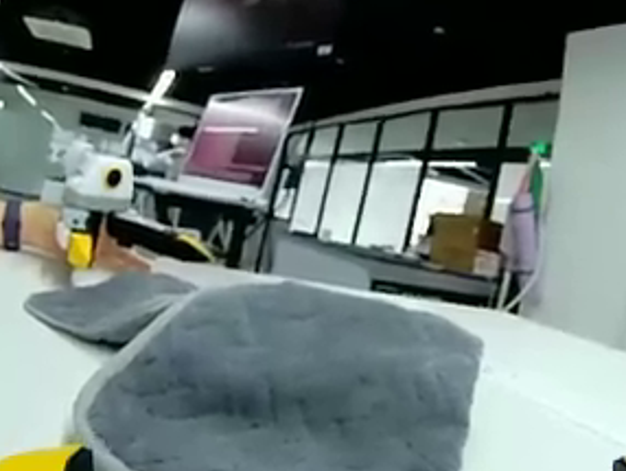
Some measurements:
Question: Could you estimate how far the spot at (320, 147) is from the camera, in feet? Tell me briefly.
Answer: Depth: 20.3 feet.

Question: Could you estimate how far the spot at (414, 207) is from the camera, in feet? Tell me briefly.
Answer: Depth: 15.7 feet.

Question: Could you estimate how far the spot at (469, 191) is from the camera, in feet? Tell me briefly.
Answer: Depth: 13.9 feet.

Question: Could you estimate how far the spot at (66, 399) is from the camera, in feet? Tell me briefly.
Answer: Depth: 0.7 feet.

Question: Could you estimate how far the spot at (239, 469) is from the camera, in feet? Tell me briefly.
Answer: Depth: 0.5 feet.

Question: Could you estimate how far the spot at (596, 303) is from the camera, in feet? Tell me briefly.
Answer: Depth: 7.5 feet.

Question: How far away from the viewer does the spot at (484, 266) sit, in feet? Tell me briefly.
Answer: Somewhere near 10.5 feet.

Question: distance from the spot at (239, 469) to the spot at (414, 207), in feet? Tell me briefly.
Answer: Close to 15.6 feet.

